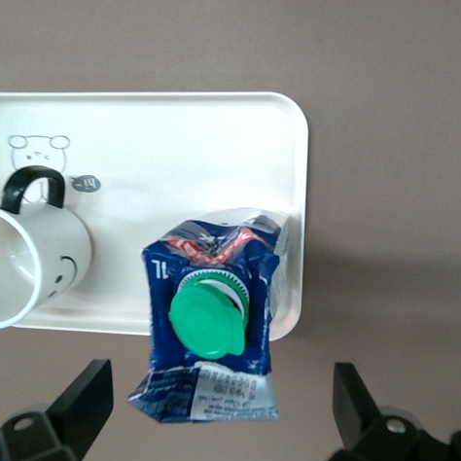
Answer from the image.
If y counts upward from the bottom of the image, does max(y of the cup, y of the black loop handle) equal the y of the cup?

No.

In standard image coordinates, is the x value of the tray seen at <148, 160> greater than half the image width?

No.

